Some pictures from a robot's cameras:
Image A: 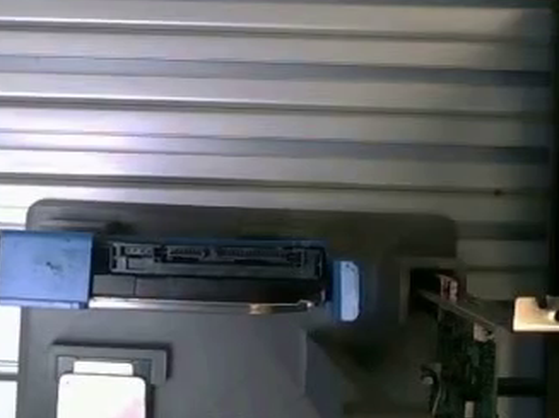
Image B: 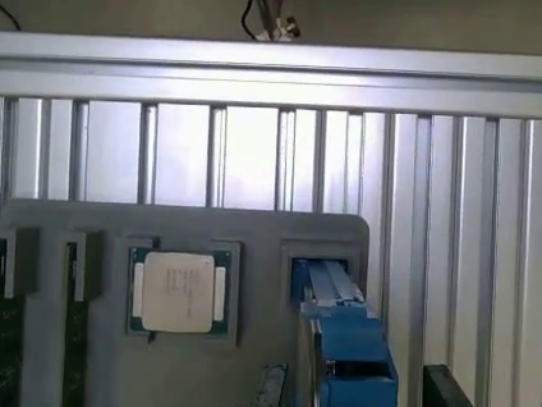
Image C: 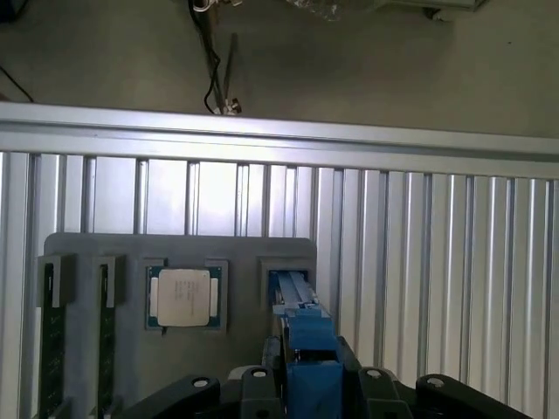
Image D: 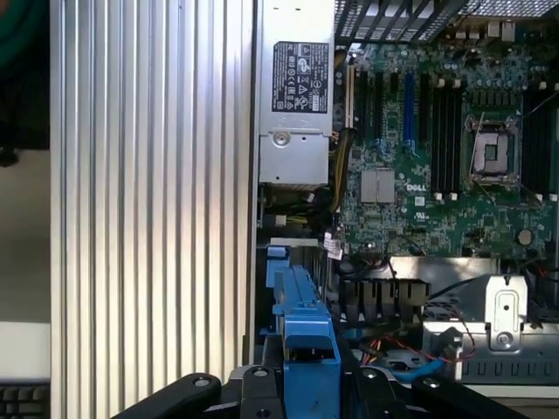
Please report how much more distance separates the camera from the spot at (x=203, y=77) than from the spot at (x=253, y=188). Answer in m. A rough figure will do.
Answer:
About 0.16m.
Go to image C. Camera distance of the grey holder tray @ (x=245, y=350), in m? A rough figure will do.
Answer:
About 0.27m.
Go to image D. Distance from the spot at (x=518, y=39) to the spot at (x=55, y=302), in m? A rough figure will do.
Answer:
About 0.72m.
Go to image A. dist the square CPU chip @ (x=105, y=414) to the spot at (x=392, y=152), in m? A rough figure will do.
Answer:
About 0.19m.
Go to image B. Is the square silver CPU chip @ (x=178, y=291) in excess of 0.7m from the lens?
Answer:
No.
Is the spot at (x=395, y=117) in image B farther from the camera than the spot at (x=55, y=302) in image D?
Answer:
No.
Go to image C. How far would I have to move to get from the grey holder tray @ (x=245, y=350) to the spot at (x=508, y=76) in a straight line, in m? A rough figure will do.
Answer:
About 1.43m.
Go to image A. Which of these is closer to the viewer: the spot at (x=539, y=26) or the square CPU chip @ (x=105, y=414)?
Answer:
The square CPU chip @ (x=105, y=414).
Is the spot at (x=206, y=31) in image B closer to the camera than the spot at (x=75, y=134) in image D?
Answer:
No.
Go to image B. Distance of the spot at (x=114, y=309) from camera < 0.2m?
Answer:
No.
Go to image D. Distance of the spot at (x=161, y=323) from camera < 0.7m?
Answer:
Yes.
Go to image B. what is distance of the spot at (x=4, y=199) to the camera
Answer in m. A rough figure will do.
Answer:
About 0.30m.
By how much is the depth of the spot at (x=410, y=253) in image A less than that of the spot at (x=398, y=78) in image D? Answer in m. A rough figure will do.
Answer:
0.11m.
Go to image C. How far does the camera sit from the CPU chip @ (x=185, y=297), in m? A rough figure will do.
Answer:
About 0.25m.
